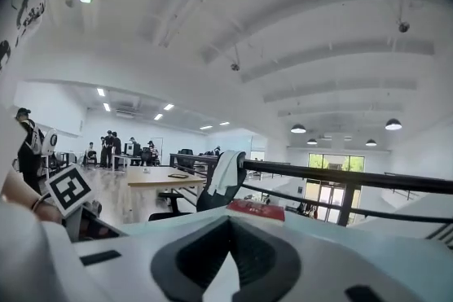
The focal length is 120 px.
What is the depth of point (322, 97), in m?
3.539
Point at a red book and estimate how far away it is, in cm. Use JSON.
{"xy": [239, 207], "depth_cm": 58.1}
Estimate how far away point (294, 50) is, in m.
2.233
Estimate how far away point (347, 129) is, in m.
4.302
